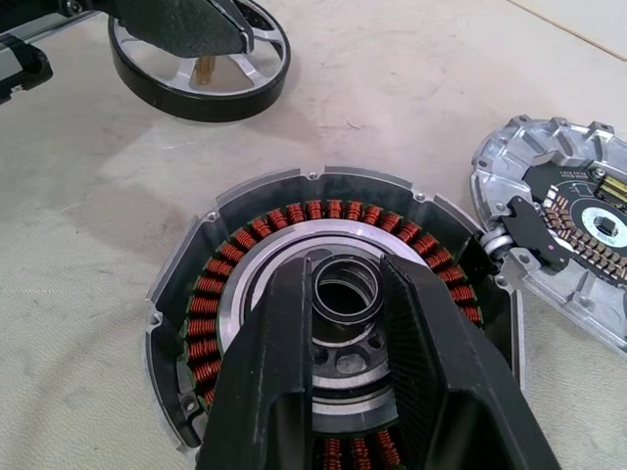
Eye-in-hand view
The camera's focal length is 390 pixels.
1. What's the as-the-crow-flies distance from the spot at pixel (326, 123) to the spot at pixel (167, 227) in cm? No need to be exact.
Estimated: 9 centimetres.
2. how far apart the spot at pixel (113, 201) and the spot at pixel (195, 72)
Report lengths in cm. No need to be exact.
It comes to 7 centimetres.
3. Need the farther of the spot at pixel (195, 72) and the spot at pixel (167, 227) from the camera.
the spot at pixel (195, 72)
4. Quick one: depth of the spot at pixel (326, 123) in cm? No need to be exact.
Around 19 centimetres.
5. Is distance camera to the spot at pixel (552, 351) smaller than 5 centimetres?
no
